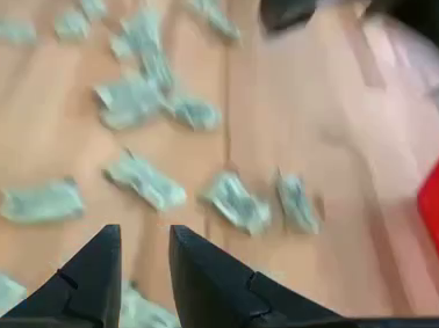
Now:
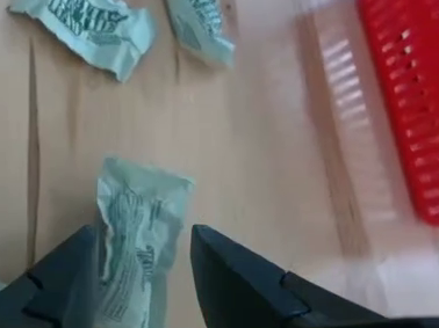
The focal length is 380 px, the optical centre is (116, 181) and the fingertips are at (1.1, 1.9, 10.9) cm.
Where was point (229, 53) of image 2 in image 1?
[316, 227]
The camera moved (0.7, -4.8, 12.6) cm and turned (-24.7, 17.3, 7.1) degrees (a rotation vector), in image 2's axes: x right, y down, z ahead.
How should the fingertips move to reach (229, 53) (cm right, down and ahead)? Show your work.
Match in image 1: (316, 227)
Lens distortion: small
With the camera's turn undone = (316, 227) rotated by (24.7, -17.3, -7.1) degrees = (185, 45)
Disparity in x = 185 − 229 = -44 px
Pixels from centre = 185 − 116 = 69 px
Depth = (focal length × move right − pixels from centre × move ahead) ÷ disparity = (380 × 0.7 − 69 × 12.6) ÷ (-44) = (266 − 869.4) ÷ (-44) = -603.4 ÷ (-44) = 13.7 cm
Right of the camera = (x − centre x) × depth ÷ focal length = (229 − 116) × 13.7 ÷ 380 = 4.1 cm
Down from the camera = (y − centre y) × depth ÷ focal length = (53 − 181) × 13.7 ÷ 380 = -4.6 cm
From the fingertips = (right, down, depth) − fingertips = (4.1, -4.6, 13.7) − (1.1, 1.9, 10.9) = (3.0, -6.5, 2.8) cm
Between the fingers? no
